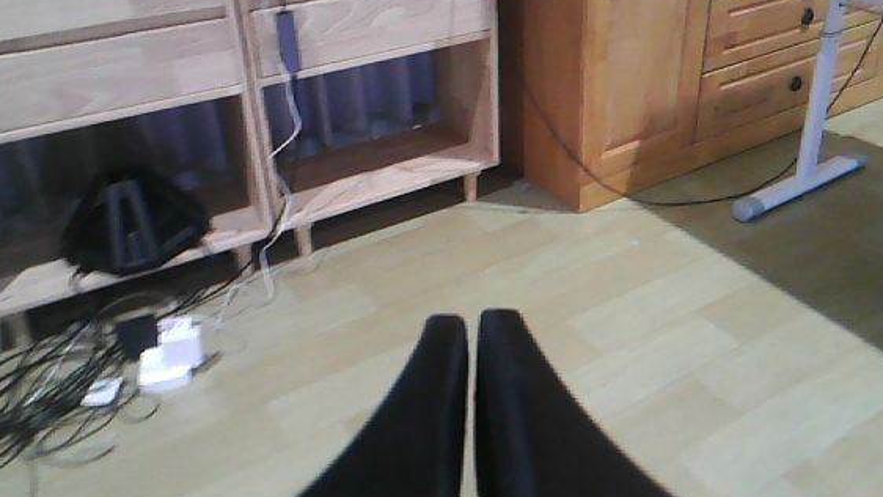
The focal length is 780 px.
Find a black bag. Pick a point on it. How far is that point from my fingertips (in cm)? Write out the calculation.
Where the fingertips would meet: at (475, 366), depth ≈ 12.0 cm
Black bag: at (131, 222), depth ≈ 159.4 cm
Ahead = object depth - fingertip depth = 159.4 - 12.0 = 147.4 cm
Right of the fingertips ≈ -69.8 cm
Down from the fingertips ≈ 7.2 cm
Straight-line distance = √(ahead² + right² + down²) = √(147.4² + (-69.8)² + 7.2²) = 163.3 cm
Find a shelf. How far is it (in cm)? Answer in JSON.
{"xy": [357, 2], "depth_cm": 161.2}
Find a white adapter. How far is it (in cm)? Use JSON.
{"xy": [162, 364], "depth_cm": 148.8}
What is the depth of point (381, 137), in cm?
213.0
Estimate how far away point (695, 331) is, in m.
1.56
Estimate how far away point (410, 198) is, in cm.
207.4
